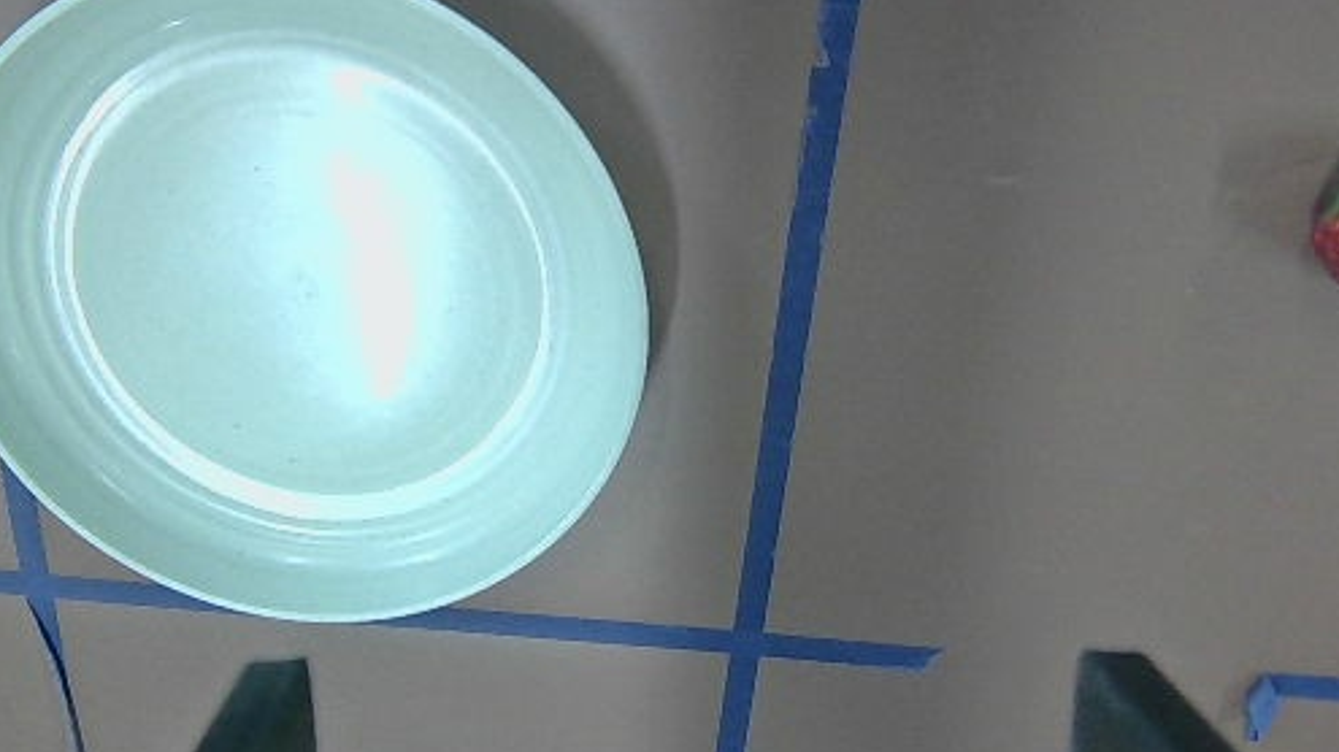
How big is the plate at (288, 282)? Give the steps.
Physical span ≈ 19.2 cm
Edge pixels: (24, 24), (544, 544)
Apparent span = √((544 − 24)² + (544 − 24)²) = 735 px
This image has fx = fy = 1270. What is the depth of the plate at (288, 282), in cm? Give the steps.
Distance from the camera = focal length × physical span ÷ apparent span = 1270 × 19.2 ÷ 735 = 33.2 cm
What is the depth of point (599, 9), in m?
0.32
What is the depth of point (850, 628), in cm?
40.7
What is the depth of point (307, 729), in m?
0.14
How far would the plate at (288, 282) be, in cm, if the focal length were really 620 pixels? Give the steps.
Distance from the camera = focal length × physical span ÷ apparent span = 620 × 19.2 ÷ 735 = 16.2 cm
